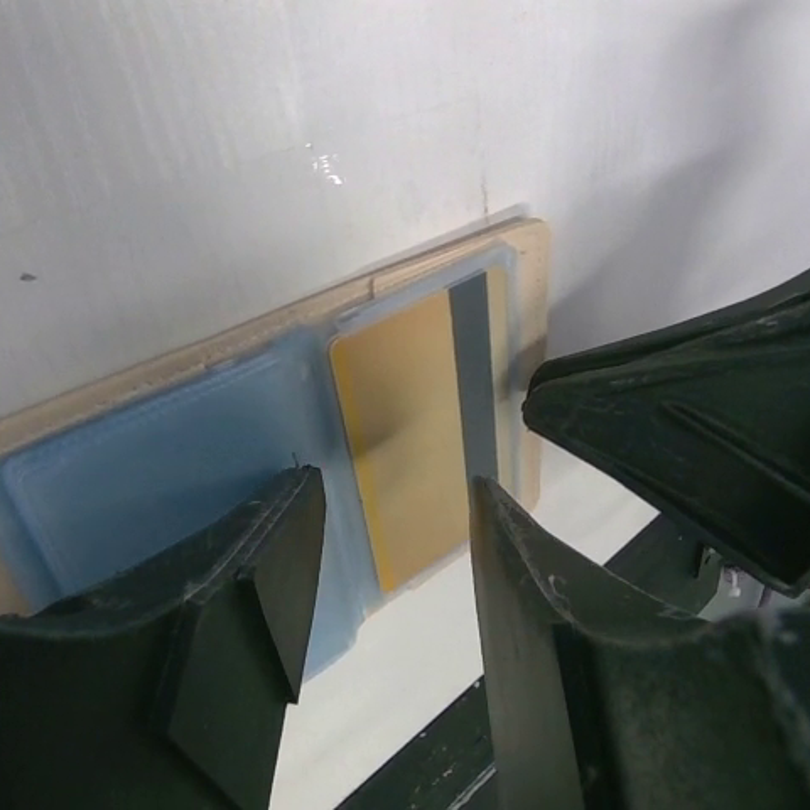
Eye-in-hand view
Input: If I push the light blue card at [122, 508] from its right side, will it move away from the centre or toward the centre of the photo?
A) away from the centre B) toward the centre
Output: A)
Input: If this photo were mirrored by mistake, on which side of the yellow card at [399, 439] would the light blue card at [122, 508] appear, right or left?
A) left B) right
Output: B)
